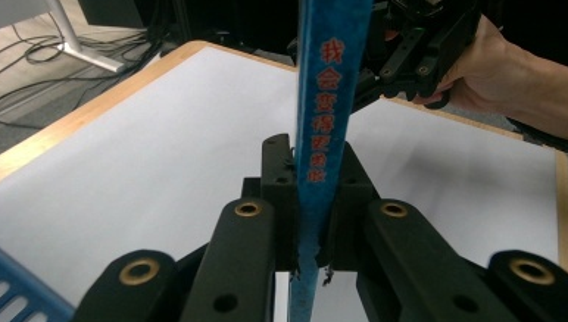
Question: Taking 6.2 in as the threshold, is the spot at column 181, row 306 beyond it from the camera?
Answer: Nope

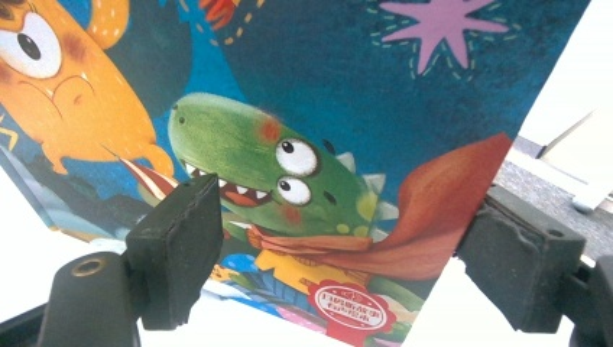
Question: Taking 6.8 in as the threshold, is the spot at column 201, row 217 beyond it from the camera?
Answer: Nope

